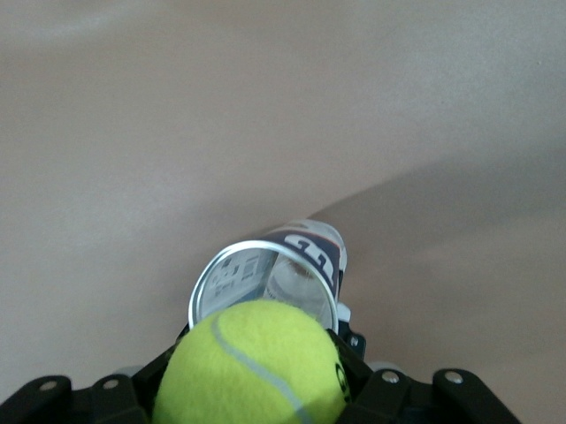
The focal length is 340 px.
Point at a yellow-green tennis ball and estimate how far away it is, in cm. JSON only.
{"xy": [258, 362], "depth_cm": 9.5}
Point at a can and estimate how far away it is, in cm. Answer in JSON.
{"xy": [260, 271], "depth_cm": 26.5}
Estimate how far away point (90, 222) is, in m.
0.40
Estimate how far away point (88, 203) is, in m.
0.40
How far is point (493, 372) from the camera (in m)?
0.36
